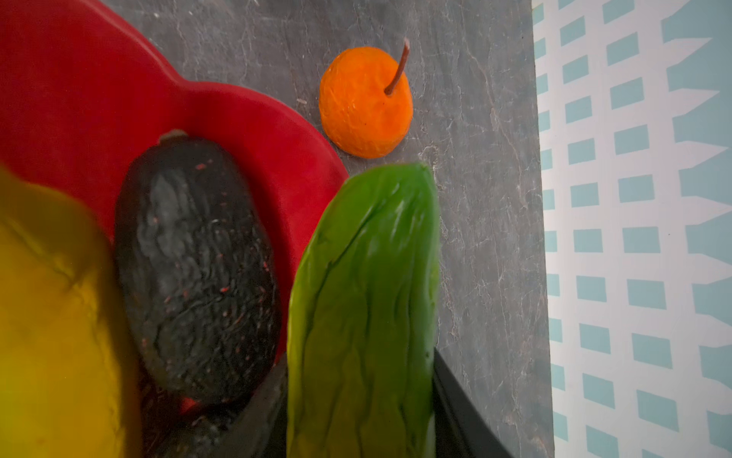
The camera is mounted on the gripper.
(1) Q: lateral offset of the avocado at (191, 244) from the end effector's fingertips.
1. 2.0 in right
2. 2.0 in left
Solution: 2.
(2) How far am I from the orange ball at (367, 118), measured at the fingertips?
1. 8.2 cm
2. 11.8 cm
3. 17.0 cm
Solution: 2.
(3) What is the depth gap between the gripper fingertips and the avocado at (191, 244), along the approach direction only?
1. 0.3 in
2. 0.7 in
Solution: 1.
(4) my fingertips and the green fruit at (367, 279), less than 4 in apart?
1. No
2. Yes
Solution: 2.
